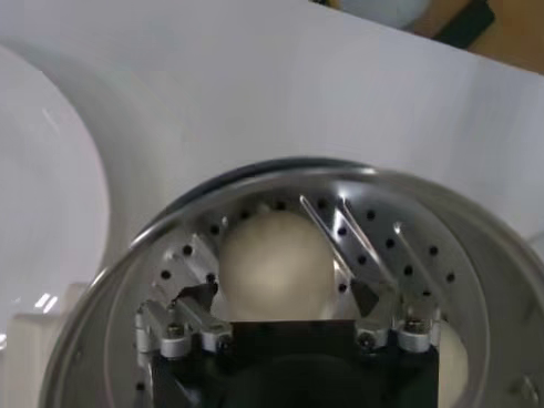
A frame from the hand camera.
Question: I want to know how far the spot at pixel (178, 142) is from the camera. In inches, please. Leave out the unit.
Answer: 15.0

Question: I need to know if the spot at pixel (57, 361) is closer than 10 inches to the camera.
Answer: yes

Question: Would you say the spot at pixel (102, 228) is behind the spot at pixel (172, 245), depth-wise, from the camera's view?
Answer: yes

